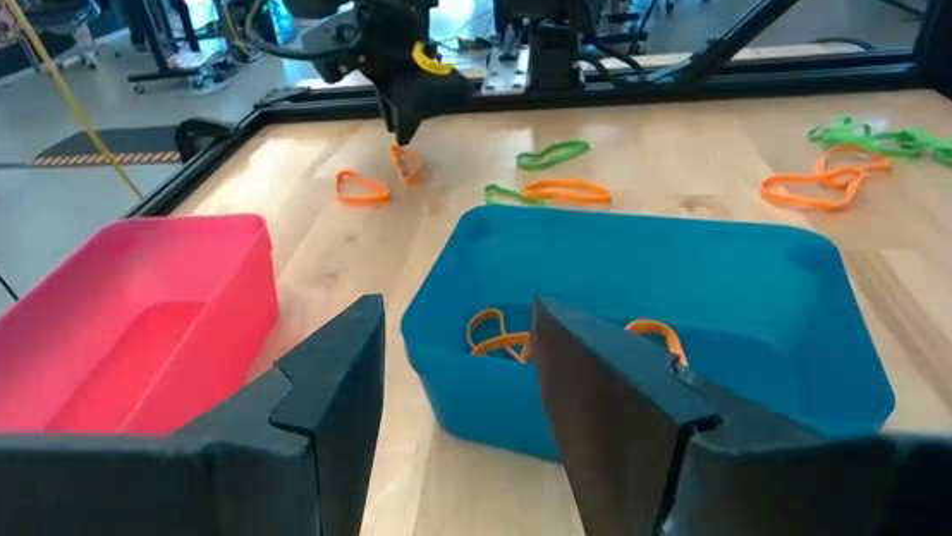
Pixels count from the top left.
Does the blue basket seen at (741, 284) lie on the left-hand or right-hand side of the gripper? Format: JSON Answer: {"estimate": "right"}
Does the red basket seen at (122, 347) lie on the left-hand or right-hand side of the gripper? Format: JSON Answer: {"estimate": "left"}
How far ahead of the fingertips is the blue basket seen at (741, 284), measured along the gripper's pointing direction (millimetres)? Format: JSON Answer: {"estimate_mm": 171}
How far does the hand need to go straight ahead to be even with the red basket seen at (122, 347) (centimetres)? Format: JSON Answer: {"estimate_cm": 22.5}
